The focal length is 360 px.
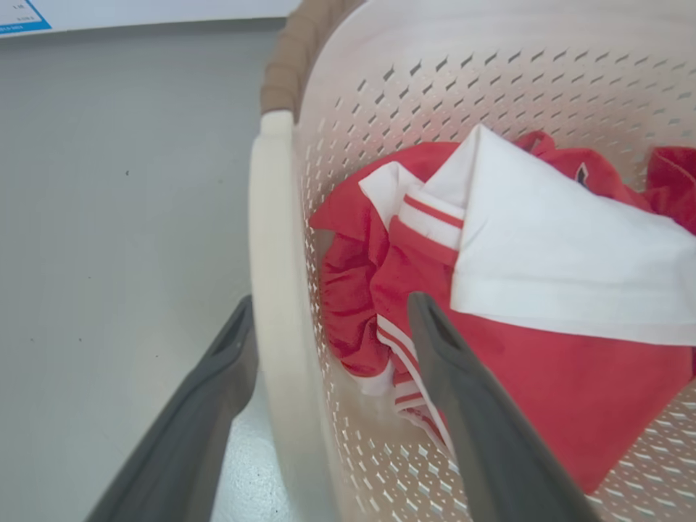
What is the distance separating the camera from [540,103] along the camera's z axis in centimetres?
19.7

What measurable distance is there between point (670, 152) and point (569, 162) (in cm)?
8.0

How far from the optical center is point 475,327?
6.29 inches

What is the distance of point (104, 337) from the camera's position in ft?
0.71

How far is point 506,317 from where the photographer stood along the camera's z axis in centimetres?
15.8

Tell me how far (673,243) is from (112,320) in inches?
11.77

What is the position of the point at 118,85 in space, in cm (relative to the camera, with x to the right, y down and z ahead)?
(-15.3, -11.7, 22.6)

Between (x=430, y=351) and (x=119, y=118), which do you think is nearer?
(x=430, y=351)

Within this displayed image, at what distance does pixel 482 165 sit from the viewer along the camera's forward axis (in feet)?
0.50

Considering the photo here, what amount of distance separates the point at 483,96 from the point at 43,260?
0.908 ft

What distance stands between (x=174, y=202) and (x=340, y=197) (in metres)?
0.12

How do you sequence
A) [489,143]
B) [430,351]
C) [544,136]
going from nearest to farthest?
1. [430,351]
2. [489,143]
3. [544,136]

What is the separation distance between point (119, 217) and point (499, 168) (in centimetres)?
22.3

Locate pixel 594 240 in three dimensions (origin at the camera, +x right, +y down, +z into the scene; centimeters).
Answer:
(10.6, -0.9, 15.2)

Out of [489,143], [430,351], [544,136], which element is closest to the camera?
[430,351]

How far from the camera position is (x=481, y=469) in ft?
0.22

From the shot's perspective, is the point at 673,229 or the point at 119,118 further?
the point at 119,118

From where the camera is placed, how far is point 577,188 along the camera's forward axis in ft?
0.50

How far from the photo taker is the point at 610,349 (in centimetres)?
15.8

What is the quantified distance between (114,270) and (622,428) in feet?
0.94

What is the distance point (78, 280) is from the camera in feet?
0.71

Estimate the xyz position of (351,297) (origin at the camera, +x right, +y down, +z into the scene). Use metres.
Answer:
(0.002, 0.020, 0.192)
